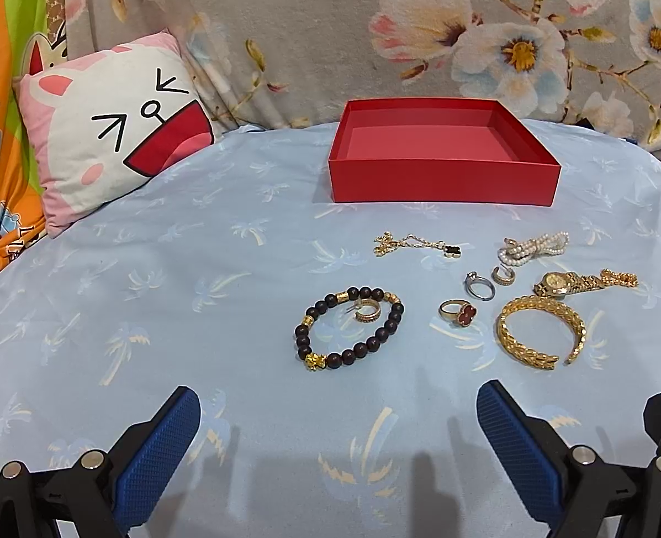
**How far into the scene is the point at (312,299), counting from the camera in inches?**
9.0 in.

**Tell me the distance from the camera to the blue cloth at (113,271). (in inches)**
11.4 in.

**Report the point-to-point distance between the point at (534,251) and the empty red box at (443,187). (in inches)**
4.6 in.

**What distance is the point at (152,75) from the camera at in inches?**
18.9 in.

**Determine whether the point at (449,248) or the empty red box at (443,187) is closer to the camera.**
The point at (449,248).

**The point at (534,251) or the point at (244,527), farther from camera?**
The point at (534,251).

